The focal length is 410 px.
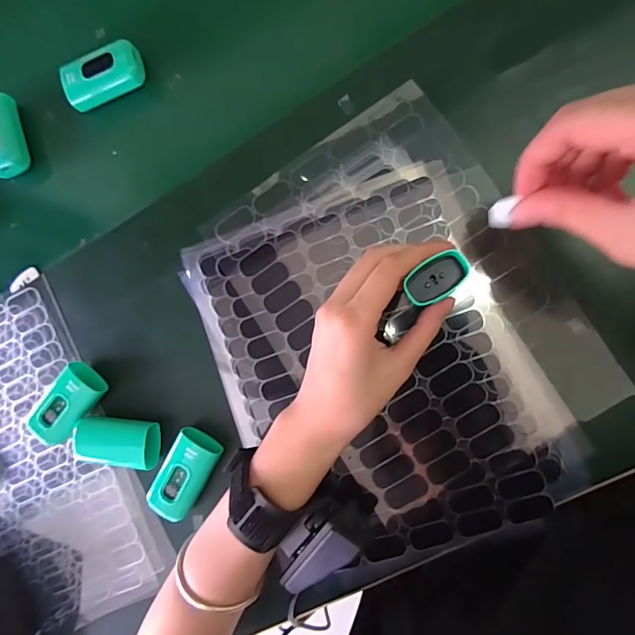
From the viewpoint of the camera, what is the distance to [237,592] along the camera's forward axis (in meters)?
0.276

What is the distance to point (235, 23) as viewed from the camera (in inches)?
18.49

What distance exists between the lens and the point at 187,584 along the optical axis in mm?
274

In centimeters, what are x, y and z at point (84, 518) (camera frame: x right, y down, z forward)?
(-19.7, 17.2, 35.7)

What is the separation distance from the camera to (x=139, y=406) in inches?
13.88

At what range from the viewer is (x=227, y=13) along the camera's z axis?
1.514ft

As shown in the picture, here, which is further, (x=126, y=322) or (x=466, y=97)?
(x=126, y=322)

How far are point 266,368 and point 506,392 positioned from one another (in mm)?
173

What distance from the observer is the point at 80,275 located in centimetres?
35.7

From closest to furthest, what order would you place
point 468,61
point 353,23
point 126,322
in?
1. point 468,61
2. point 126,322
3. point 353,23

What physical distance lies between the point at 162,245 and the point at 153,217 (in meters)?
0.024

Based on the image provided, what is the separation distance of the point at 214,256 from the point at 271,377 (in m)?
0.102

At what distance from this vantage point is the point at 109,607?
346 mm

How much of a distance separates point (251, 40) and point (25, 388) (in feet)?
1.432

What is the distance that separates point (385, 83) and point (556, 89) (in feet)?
0.387

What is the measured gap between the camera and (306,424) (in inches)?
10.06

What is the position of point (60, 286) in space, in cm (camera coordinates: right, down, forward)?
(-21.7, -2.5, 36.0)

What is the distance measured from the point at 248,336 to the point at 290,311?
0.038 metres

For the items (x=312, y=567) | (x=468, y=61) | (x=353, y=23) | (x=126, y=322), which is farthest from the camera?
(x=353, y=23)

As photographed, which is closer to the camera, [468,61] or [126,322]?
[468,61]

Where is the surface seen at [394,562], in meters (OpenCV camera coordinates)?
(0.056, 0.177, 0.289)

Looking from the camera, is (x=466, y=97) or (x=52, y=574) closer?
(x=466, y=97)

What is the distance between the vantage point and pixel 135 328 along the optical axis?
0.350 m
